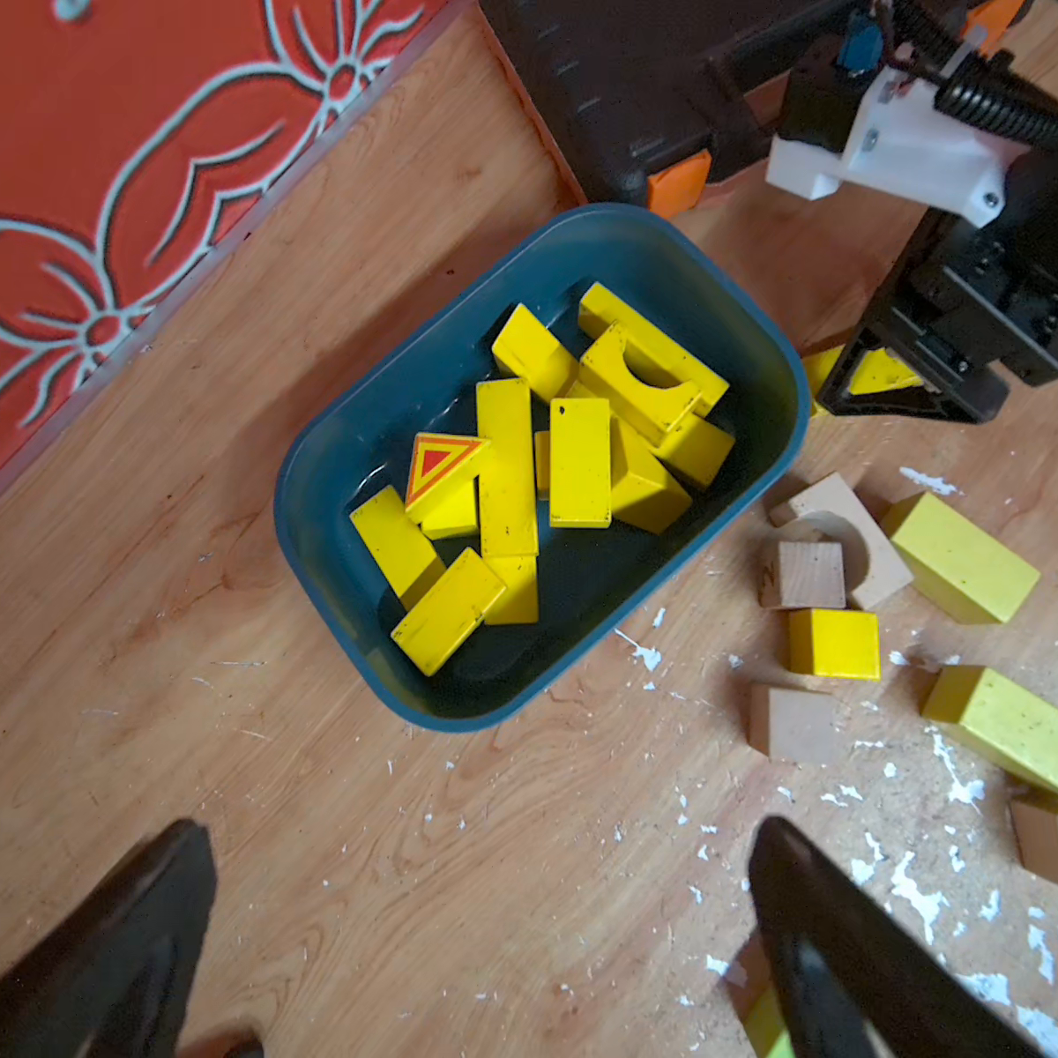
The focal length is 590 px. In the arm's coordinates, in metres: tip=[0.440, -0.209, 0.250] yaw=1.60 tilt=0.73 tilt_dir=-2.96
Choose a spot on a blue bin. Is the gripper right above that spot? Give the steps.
Blue bin: at (622, 248)
Spot straight below the gripper: (532, 726)
Error right in the picture ≈ 0.056 m
Error up in the picture ≈ 0.231 m
Picture right, in the arm's axes = (cos(yaw), sin(yaw)) = (cos(1.60), sin(1.60)) = (-0.029, 1.000)
Picture up, in the arm's axes = (-sin(yaw), cos(yaw)) = (-1.000, -0.029)
Move = error right × picture right + error up × picture up = 0.056 × (-0.029, 1.000) + 0.231 × (-1.000, -0.029) = (-0.233, 0.049) m
New position = tip + move = (0.440, -0.209) + (-0.233, 0.049) = (0.207, -0.160) m
Length of the move = √((-0.233)² + 0.049²) = 0.238 m
Lined up (within 0.02 m)? 0.238 ≥ 0.02, so no
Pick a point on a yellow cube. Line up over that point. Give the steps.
Yellow cube: at (833, 637)
Spot straight below the gripper: (532, 726)
Error right in the picture ≈ 0.144 m
Error up in the picture ≈ 0.041 m
Picture right, in the arm's axes = (cos(yaw), sin(yaw)) = (cos(1.60), sin(1.60)) = (-0.029, 1.000)
Picture up, in the arm's axes = (-sin(yaw), cos(yaw)) = (-1.000, -0.029)
Move = error right × picture right + error up × picture up = 0.144 × (-0.029, 1.000) + 0.041 × (-1.000, -0.029) = (-0.045, 0.143) m
New position = tip + move = (0.440, -0.209) + (-0.045, 0.143) = (0.395, -0.066) m
Length of the move = √((-0.045)² + 0.143²) = 0.150 m
Lined up to begin with (within 0.02 m)? 0.150 ≥ 0.02, so no
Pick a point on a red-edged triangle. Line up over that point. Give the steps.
Red-edged triangle: at (445, 453)
Spot straight below the gripper: (532, 726)
Error right in the picture ≈ -0.036 m
Error up in the picture ≈ 0.124 m
Picture right, in the arm's axes = (cos(yaw), sin(yaw)) = (cos(1.60), sin(1.60)) = (-0.029, 1.000)
Picture up, in the arm's axes = (-sin(yaw), cos(yaw)) = (-1.000, -0.029)
Move = error right × picture right + error up × picture up = -0.036 × (-0.029, 1.000) + 0.124 × (-1.000, -0.029) = (-0.123, -0.040) m
New position = tip + move = (0.440, -0.209) + (-0.123, -0.040) = (0.317, -0.249) m
Length of the move = √((-0.123)² + (-0.040)²) = 0.129 m
Lined up to begin with (within 0.02 m)? 0.129 ≥ 0.02, so no
